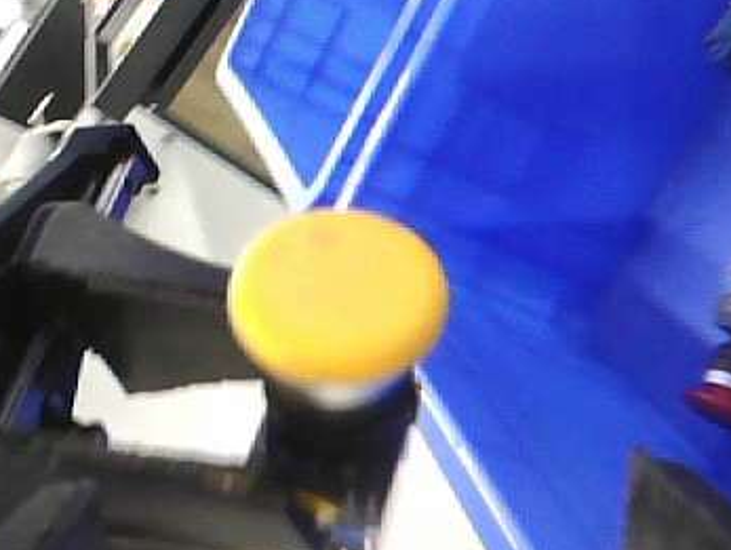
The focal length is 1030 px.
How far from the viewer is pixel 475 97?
51.6cm

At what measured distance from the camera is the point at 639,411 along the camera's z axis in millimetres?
501

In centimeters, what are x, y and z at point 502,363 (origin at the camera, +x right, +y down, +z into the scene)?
(6.0, 3.9, 45.5)

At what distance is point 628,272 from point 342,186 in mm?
163

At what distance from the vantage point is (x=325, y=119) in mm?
950

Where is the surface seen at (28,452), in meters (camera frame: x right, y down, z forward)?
(-0.064, 0.033, 0.196)

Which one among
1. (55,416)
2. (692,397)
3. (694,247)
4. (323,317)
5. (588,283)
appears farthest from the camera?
(588,283)

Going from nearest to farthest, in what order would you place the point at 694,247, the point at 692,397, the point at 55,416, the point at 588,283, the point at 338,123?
the point at 55,416 < the point at 692,397 < the point at 694,247 < the point at 588,283 < the point at 338,123

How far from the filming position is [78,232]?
233mm

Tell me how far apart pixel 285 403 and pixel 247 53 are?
0.789m

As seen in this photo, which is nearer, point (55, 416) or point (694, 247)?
point (55, 416)

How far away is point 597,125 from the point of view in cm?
53.9

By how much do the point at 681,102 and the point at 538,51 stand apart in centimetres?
8.7

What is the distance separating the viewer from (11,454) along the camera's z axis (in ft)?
0.641

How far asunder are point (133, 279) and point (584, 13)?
35.5 centimetres

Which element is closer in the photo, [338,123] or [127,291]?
[127,291]

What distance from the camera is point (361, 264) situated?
0.181m

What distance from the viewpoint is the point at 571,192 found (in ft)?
1.803

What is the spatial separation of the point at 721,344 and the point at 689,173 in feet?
0.345

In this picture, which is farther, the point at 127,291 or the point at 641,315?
the point at 641,315

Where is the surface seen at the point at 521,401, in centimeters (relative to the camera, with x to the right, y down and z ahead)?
(6.2, 5.1, 41.7)

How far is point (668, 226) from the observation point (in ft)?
1.797

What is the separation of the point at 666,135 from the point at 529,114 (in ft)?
0.259
